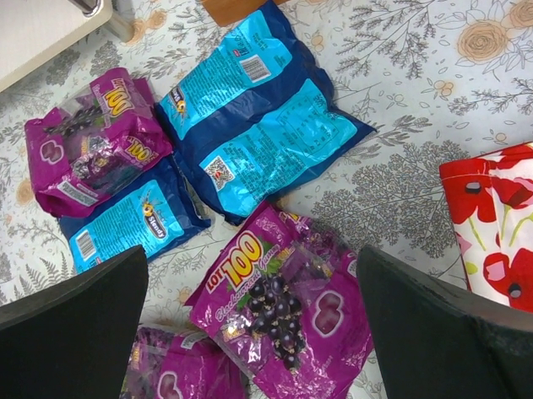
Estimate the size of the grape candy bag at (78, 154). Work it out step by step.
Physical size ≈ 14.7 cm
Endpoints: (32, 184), (151, 109)
Apparent size = sqrt((151 - 32)^2 + (184 - 109)^2) = 141 px
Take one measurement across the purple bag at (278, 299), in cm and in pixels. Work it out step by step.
Physical size ≈ 15.2 cm
Endpoints: (221, 253), (362, 366)
Apparent size = sqrt((362 - 221)^2 + (366 - 253)^2) = 181 px
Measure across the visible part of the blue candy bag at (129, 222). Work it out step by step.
Physical size ≈ 8.7 cm
Endpoints: (114, 195), (151, 259)
Apparent size = sqrt((151 - 114)^2 + (259 - 195)^2) = 74 px
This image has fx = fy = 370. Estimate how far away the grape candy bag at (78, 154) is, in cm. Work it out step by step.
Depth = focal length * physical size / apparent size = 370 * 14.7 / 141 = 38.6 cm
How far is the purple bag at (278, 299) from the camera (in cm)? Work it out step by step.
Depth = focal length * physical size / apparent size = 370 * 15.2 / 181 = 31.1 cm
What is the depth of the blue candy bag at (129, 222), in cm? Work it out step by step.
Depth = focal length * physical size / apparent size = 370 * 8.7 / 74 = 43.5 cm
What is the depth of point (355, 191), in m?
0.36
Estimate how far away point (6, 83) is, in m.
0.51
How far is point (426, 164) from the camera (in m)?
0.33
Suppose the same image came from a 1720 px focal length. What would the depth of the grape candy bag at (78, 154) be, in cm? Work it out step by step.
Depth = focal length * physical size / apparent size = 1720 * 14.7 / 141 = 179.3 cm
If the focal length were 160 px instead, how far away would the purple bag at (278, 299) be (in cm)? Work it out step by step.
Depth = focal length * physical size / apparent size = 160 * 15.2 / 181 = 13.4 cm
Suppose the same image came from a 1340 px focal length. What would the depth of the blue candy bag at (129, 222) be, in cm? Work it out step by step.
Depth = focal length * physical size / apparent size = 1340 * 8.7 / 74 = 157.5 cm
